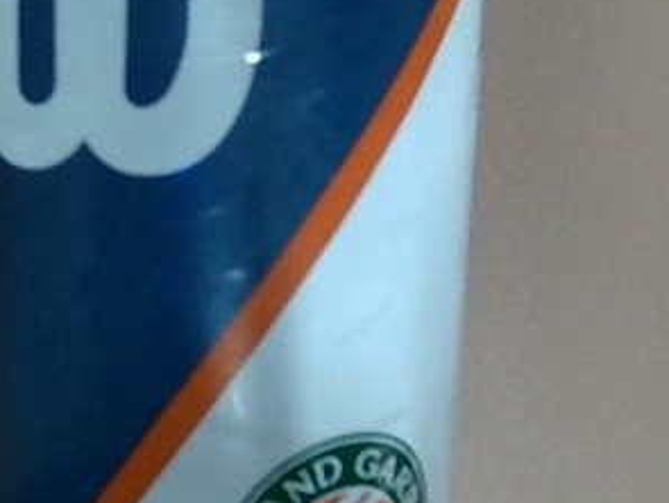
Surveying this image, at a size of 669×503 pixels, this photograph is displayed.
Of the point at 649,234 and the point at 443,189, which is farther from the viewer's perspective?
the point at 649,234

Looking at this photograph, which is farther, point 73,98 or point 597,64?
point 597,64

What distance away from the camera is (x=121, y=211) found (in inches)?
3.69

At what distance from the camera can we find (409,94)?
101 mm

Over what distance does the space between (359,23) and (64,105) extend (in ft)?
0.109

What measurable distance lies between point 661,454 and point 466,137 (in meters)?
0.119

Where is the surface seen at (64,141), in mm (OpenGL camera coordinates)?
(-29, 12, -93)

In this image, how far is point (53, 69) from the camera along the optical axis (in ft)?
0.303

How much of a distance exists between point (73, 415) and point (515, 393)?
0.115 metres

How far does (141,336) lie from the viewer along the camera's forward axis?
9.6cm

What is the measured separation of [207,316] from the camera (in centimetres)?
9.6

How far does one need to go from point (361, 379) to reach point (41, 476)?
39 millimetres

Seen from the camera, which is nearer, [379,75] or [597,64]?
[379,75]

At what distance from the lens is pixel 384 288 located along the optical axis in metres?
0.103

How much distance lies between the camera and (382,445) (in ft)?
0.349

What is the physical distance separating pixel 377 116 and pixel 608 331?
0.374 feet

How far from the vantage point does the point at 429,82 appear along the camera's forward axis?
0.337ft

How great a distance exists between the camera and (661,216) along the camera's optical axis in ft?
0.635

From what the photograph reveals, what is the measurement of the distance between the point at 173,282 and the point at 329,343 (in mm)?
19

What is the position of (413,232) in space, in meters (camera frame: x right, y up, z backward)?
(0.009, 0.002, -0.105)

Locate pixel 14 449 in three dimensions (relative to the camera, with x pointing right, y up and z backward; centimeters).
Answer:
(-3.8, -2.3, -10.0)
